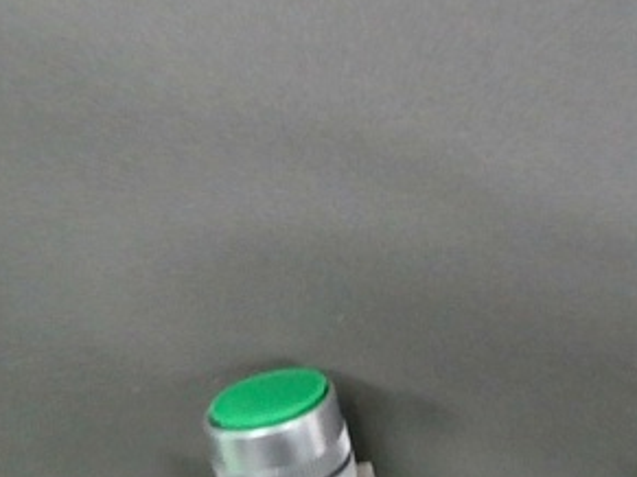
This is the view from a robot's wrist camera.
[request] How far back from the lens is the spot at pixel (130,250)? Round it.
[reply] 18 centimeters.
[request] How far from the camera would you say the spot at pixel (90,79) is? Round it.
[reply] 18 centimeters.
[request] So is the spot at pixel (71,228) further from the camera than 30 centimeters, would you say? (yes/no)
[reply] No.
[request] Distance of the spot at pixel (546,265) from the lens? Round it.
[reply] 18 centimeters.
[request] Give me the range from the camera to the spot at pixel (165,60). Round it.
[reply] 17 centimeters.
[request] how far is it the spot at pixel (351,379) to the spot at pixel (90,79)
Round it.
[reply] 8 centimeters.
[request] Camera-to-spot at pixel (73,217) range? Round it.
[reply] 18 centimeters.
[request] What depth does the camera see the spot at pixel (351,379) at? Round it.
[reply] 19 centimeters.
